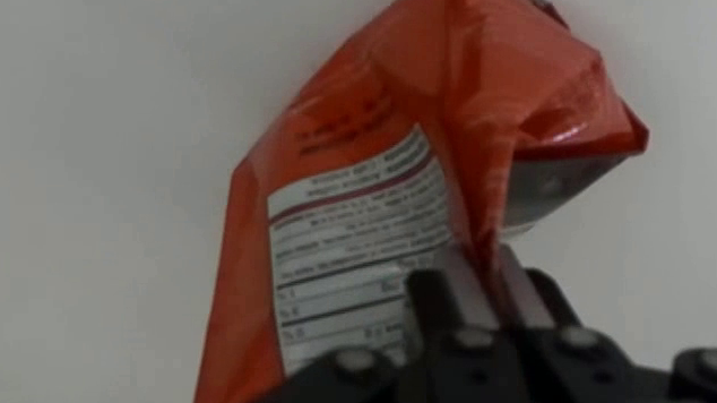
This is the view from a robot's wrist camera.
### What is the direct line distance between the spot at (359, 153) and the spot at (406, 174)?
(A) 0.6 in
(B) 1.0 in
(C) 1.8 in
(A) 0.6 in

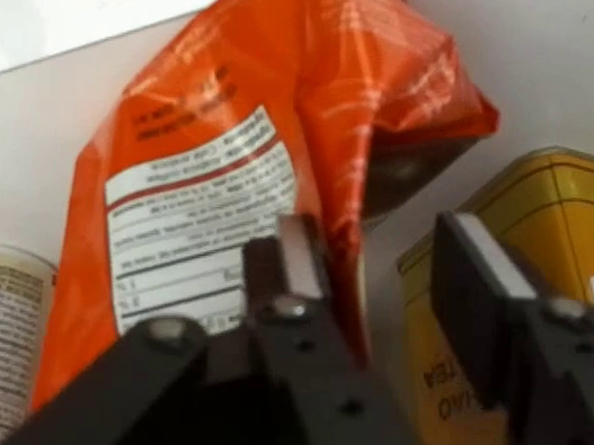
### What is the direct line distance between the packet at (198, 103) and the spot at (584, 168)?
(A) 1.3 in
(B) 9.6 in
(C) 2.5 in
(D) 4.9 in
(D) 4.9 in

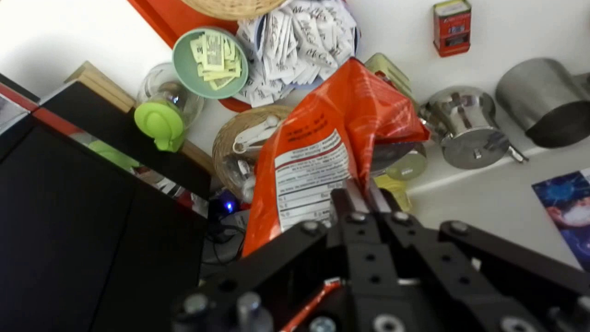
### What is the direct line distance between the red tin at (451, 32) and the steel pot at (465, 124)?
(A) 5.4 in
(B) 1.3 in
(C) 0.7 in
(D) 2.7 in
(A) 5.4 in

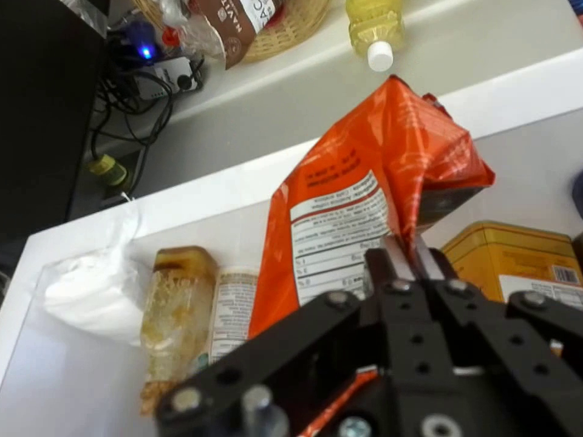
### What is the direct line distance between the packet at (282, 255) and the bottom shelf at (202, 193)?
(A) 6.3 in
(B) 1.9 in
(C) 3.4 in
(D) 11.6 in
(A) 6.3 in

